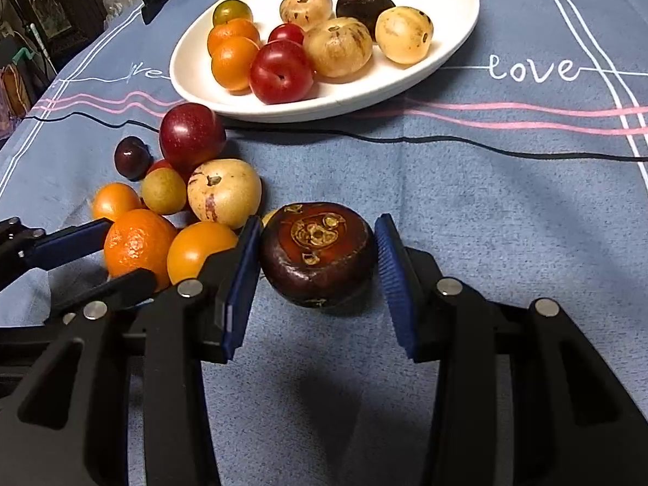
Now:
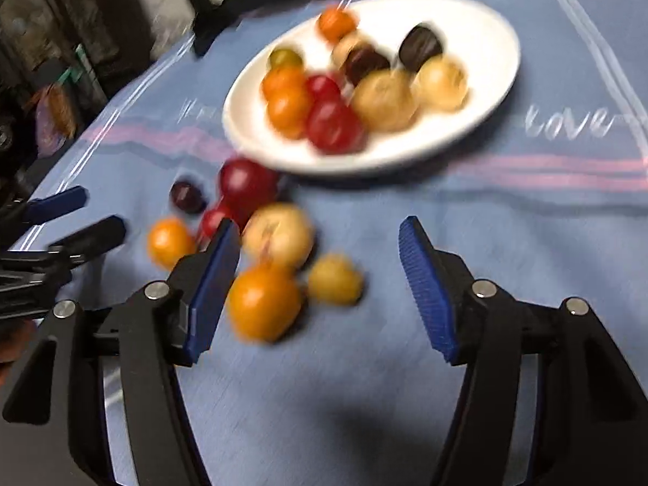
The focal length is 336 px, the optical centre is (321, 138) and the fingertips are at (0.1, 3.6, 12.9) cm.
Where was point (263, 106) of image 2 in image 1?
[209, 60]
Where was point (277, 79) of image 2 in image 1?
[222, 32]
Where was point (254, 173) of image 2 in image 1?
[198, 124]
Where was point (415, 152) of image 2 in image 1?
[370, 93]
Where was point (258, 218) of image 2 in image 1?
[203, 169]
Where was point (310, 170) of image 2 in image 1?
[258, 118]
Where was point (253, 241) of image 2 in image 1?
[197, 192]
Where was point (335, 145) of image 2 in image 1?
[284, 93]
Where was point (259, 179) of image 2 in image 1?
[203, 130]
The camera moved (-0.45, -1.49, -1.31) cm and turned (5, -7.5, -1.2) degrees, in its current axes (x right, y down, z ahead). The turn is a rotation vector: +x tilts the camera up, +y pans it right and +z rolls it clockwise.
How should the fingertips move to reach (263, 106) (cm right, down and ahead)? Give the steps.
In image 1: (209, 60)
Lens distortion: too large to triangulate
Estimated depth ~ 31.2 cm
Right of the camera ~ -5.5 cm
Down from the camera ~ -3.1 cm
Offset = (right, down, depth) - fingertips = (-5.5, -3.1, 31.2) - (0.1, 3.6, 12.9) = (-5.6, -6.7, 18.3) cm
Between the fingers? no
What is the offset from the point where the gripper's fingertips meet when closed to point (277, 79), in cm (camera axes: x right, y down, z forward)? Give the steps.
In image 1: (222, 32)
Lens distortion: too large to triangulate
Estimated depth ~ 28.0 cm
Right of the camera ~ -3.8 cm
Down from the camera ~ -5.0 cm
Offset = (right, down, depth) - fingertips = (-3.8, -5.0, 28.0) - (0.1, 3.6, 12.9) = (-3.9, -8.6, 15.1) cm
Between the fingers? no
